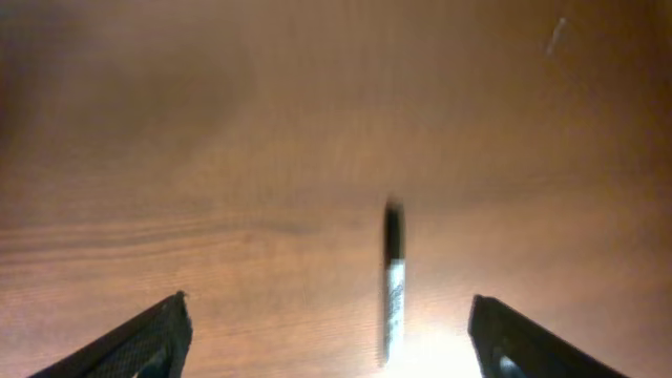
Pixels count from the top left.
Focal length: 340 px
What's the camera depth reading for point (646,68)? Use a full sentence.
Relative to the camera, point (646,68) sits at a depth of 365 millimeters.

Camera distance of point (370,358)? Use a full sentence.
The depth of point (370,358) is 284 millimeters.

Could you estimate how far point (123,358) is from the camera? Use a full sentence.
The photo places point (123,358) at a depth of 65 millimeters.

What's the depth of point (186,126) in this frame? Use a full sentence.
The depth at point (186,126) is 296 millimeters.

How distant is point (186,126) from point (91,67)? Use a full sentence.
The estimated distance from point (186,126) to point (91,67) is 97 millimeters.

